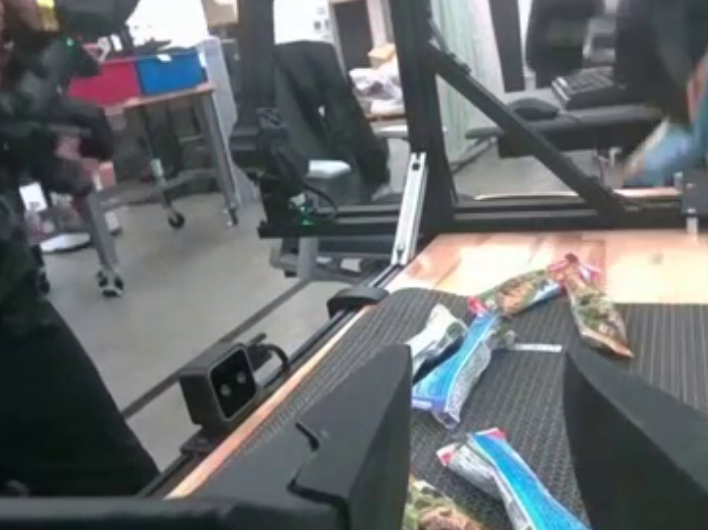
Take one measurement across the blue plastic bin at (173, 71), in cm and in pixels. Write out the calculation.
Real span ≈ 34.5 cm
Edge pixels: (140, 78), (199, 66)
Apparent span = √((199 - 140)² + (78 - 66)²) = 60 px
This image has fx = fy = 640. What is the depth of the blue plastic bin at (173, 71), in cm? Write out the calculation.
Distance from the camera = focal length · real span / apparent span = 640 · 34.5 / 60 = 368.0 cm
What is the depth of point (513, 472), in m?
0.332
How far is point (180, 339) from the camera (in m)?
2.592
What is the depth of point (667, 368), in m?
0.450
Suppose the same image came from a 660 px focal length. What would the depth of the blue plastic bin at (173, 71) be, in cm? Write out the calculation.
Distance from the camera = focal length · real span / apparent span = 660 · 34.5 / 60 = 379.5 cm
